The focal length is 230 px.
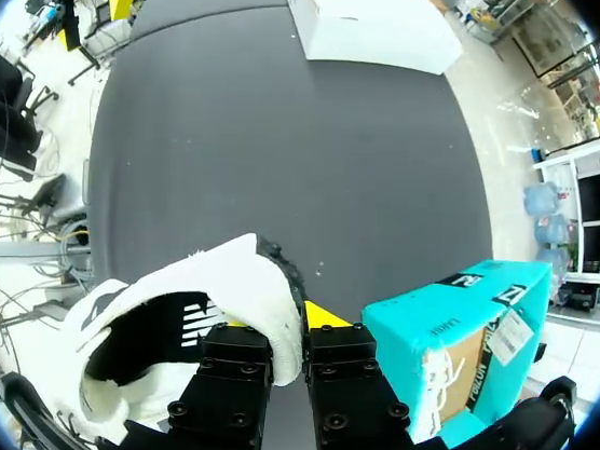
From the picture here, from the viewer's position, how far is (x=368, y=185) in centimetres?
30.3

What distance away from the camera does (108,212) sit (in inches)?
10.12

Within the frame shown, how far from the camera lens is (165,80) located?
0.28 metres

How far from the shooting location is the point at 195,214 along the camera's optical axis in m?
0.28

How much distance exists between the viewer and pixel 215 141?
0.28m

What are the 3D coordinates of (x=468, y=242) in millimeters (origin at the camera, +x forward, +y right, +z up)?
(324, 300, -31)

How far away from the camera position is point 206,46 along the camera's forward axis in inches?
11.24

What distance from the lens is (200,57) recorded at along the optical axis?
0.28 metres

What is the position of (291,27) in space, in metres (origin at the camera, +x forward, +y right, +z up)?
(0.304, -0.010, 0.364)

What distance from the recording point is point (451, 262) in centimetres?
31.7

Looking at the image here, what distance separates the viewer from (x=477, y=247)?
0.33 metres

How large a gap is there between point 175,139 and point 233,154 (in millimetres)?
94

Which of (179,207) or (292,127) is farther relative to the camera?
(292,127)

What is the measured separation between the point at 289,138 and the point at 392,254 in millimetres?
214

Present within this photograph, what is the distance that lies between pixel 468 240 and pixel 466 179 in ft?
0.35

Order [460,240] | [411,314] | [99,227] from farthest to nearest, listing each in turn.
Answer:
[460,240], [99,227], [411,314]

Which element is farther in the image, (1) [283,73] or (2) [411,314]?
(1) [283,73]

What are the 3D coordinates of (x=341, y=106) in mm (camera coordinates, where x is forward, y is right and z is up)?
(304, 63, 176)

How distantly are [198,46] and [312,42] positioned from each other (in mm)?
206

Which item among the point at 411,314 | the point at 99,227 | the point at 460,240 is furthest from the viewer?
the point at 460,240

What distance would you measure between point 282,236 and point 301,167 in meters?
0.09

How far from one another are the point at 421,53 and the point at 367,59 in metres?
0.11

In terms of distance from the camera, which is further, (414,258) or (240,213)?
(414,258)
